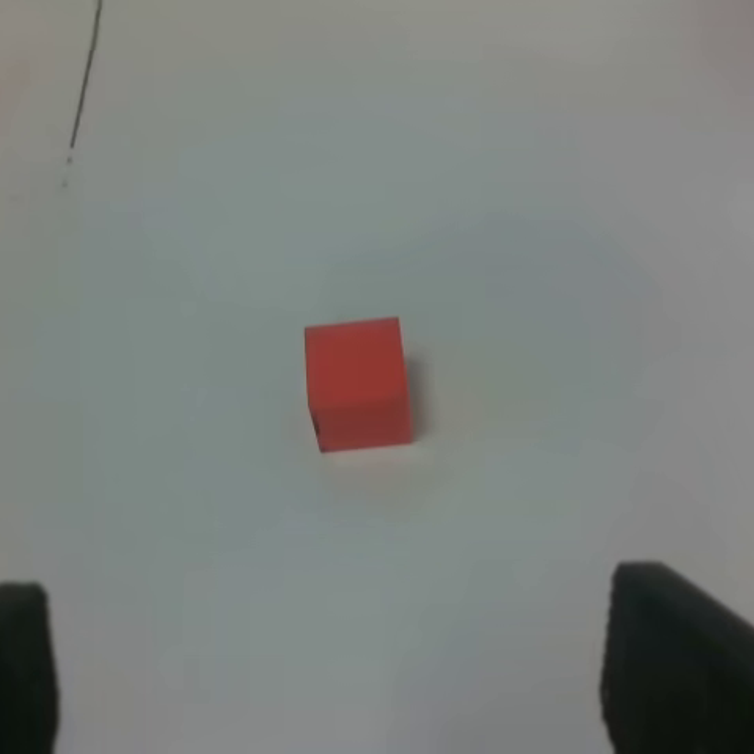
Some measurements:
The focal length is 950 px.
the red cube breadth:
4 cm
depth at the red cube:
36 cm
